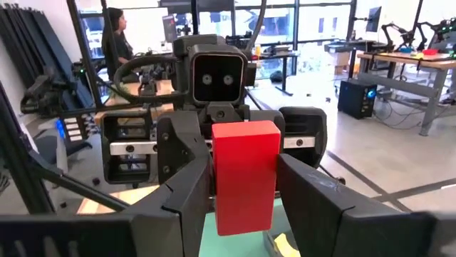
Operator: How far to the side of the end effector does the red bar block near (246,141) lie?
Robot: left: 0.002 m
